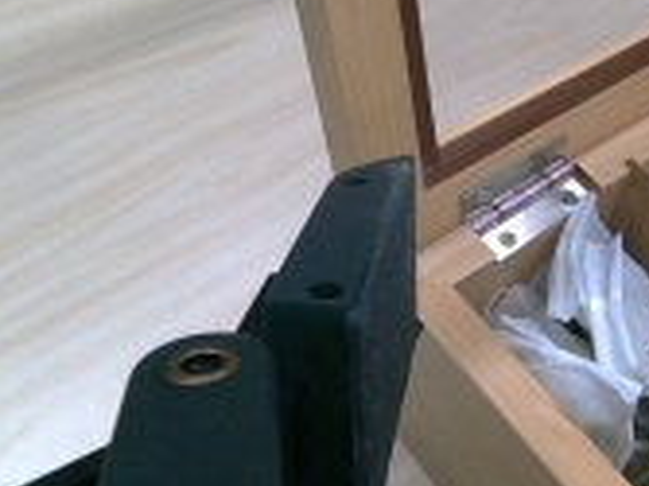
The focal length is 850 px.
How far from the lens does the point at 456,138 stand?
21.1cm

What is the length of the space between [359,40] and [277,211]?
0.146 metres

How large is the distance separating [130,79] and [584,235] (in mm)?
209

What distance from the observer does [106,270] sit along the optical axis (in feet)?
0.991

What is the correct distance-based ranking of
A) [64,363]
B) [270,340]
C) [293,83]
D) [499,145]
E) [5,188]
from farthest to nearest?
[293,83] → [5,188] → [64,363] → [499,145] → [270,340]

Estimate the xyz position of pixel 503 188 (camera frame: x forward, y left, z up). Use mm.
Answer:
(221, -48, 14)

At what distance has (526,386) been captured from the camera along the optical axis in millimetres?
190

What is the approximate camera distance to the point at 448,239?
0.705 ft

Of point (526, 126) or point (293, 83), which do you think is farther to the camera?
point (293, 83)

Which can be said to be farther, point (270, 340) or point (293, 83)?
point (293, 83)

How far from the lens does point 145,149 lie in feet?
1.090

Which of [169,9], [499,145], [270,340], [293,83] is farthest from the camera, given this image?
[169,9]

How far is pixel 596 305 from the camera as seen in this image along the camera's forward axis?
0.665ft

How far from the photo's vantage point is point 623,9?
22.6cm

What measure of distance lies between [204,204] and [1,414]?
0.092 metres

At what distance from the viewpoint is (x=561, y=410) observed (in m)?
0.186

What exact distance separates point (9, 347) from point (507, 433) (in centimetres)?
16.6

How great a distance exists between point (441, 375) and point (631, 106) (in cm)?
9.7

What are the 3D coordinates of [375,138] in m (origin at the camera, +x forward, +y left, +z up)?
(0.190, -0.012, 0.024)

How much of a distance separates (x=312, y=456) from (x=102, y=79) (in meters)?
0.299

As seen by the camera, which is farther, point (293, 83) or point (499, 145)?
point (293, 83)

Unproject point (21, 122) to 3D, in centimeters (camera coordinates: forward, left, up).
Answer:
(34.1, 11.0, 4.6)

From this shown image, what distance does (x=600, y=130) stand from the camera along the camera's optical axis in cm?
23.1
